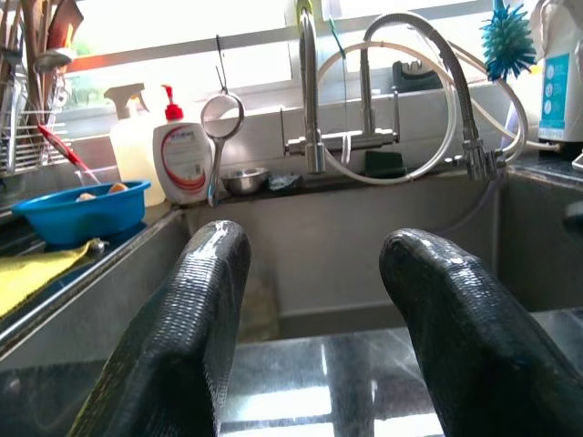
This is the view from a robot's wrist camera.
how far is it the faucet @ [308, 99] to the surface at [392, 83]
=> I'd say 28.1 cm.
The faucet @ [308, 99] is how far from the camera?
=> Close to 44.0 cm.
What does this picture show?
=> Two black gripper fingers are in front of a metal kitchen sink with faucets, bottles and cleaning items around it.
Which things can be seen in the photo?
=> Sink, faucets, hose, bottles, blue basin, yellow cloth, metal bowl, blue brush, utensils, window, gripper fingers
